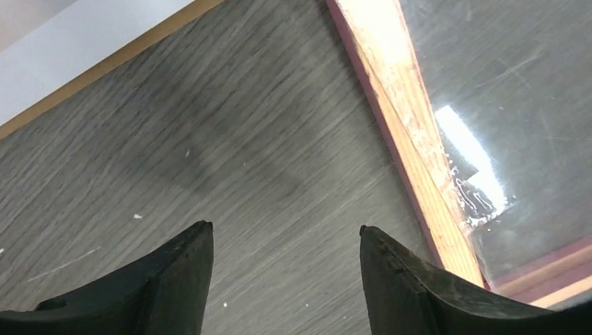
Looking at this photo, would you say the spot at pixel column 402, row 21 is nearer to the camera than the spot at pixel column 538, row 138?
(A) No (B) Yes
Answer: B
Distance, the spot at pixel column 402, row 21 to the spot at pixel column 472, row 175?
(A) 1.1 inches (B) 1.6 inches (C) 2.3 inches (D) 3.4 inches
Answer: D
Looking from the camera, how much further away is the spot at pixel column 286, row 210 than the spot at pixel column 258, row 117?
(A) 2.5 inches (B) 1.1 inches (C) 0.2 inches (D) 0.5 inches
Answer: B
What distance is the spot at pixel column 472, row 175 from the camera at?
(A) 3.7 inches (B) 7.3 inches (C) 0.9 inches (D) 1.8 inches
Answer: B
